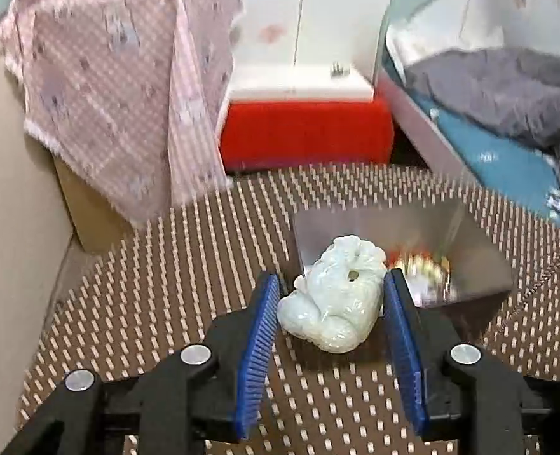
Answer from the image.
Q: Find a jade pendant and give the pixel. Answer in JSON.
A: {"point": [334, 300]}
